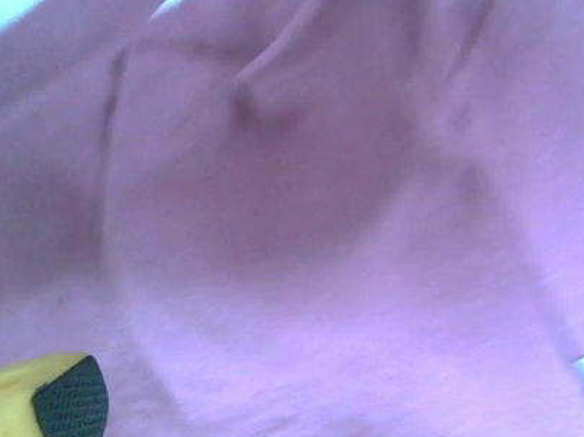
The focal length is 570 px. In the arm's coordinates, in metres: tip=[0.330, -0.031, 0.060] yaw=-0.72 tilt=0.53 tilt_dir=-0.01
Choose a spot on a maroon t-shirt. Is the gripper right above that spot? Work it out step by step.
Maroon t-shirt: at (378, 216)
Where the gripper would land: (292, 295)
Offset right in the image ≈ 0.023 m
Offset up in the image ≈ 0.018 m
Image right, in the arm's axes = (cos(yaw), sin(yaw)) = (cos(-0.72), sin(-0.72)) = (0.752, -0.659)
Image up, in the arm's axes = (-sin(yaw), cos(yaw)) = (0.659, 0.752)
Move = offset right × image right + offset up × image up = 0.023 × (0.752, -0.659) + 0.018 × (0.659, 0.752) = (0.029, -0.002) m
Goal = tip + move = (0.330, -0.031) + (0.029, -0.002) = (0.359, -0.033) m
Length of the move = √(0.029² + (-0.002)²) = 0.029 m
Lined up (within 0.02 m)? 0.029 ≥ 0.02, so no
